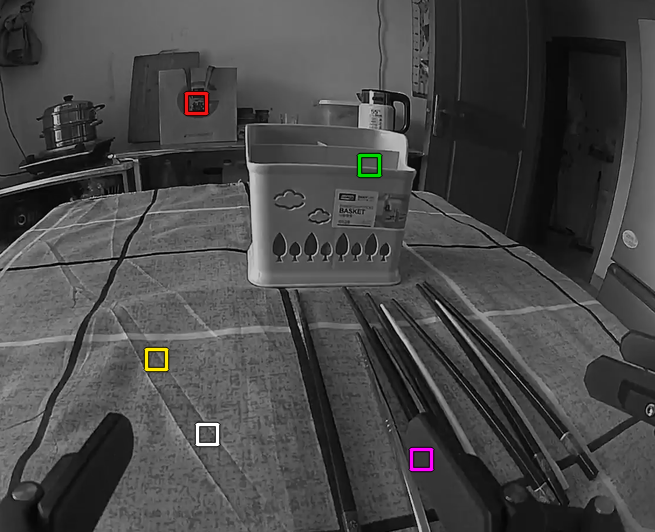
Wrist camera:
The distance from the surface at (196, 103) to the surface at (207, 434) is 137.6 centimetres.
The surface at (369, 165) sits 33.7 centimetres from the camera.
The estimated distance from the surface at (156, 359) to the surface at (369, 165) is 25.3 centimetres.
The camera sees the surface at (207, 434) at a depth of 16.4 centimetres.
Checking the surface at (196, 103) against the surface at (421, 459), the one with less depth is the surface at (421, 459).
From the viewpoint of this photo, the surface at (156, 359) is 21.0 centimetres away.
